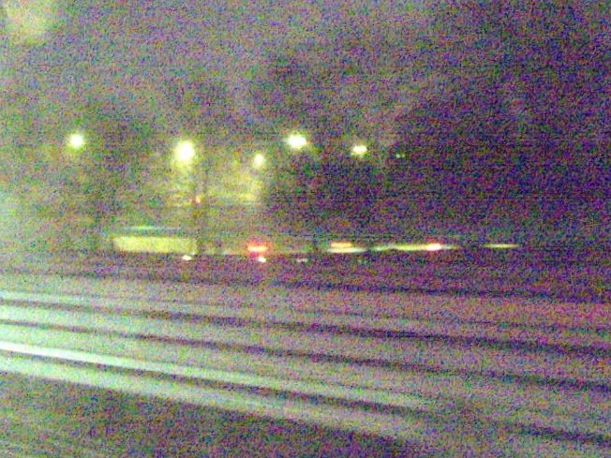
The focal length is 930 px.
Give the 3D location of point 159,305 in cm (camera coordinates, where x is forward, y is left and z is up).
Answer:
(496, 77, -39)

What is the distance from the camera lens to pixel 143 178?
53872mm

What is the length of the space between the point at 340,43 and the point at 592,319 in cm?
3699

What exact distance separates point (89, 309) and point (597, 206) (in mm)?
34704

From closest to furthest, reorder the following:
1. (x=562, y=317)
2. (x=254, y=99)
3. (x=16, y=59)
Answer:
(x=562, y=317) → (x=16, y=59) → (x=254, y=99)

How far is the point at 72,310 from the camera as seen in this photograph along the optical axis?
18.0 feet

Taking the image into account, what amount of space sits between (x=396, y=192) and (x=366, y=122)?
11.8ft

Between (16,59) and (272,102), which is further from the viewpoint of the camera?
(272,102)

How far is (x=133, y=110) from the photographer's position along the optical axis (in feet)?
184

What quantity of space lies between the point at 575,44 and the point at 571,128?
2.86m

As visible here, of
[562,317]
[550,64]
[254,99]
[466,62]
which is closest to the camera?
[562,317]

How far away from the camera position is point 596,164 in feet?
120

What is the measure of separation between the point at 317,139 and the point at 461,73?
8.86 meters

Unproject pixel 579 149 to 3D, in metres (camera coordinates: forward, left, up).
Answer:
(34.27, -10.09, 2.85)

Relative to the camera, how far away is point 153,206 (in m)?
51.6

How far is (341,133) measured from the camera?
35799mm

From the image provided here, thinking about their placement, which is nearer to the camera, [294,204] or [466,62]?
[466,62]

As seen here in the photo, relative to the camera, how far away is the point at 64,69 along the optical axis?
30.3 m

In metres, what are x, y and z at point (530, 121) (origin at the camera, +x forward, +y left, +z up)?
(35.30, -8.55, 3.98)

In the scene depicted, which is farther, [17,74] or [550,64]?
[550,64]

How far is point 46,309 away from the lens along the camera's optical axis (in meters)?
5.60

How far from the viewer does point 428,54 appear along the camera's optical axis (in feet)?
112

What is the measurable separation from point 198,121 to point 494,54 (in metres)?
46.7
